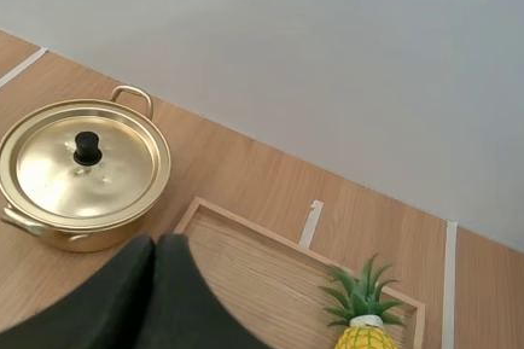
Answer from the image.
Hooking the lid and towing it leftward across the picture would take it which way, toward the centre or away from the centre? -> away from the centre
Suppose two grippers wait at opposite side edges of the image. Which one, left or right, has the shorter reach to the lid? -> left
